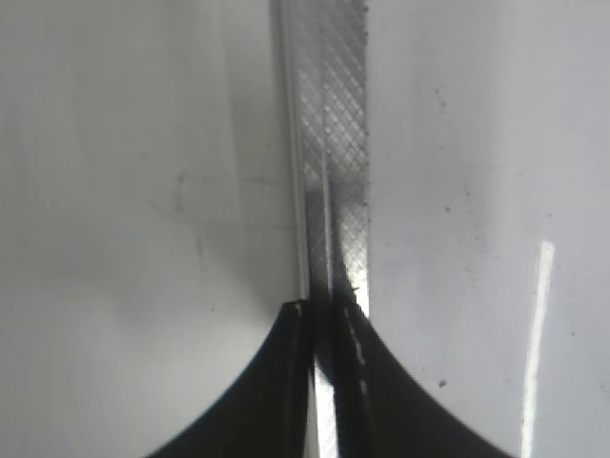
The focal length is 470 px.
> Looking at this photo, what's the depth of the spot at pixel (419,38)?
Roughly 11 cm from the viewpoint.
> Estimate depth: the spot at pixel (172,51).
That's 10 cm.
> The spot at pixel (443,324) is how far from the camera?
The camera is 13 cm from the spot at pixel (443,324).
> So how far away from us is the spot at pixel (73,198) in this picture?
That's 11 cm.
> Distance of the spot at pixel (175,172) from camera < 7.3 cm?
no
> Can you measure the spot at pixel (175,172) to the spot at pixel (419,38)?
Just about 7 cm.
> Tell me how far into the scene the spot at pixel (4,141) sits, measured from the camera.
It's about 10 cm away.
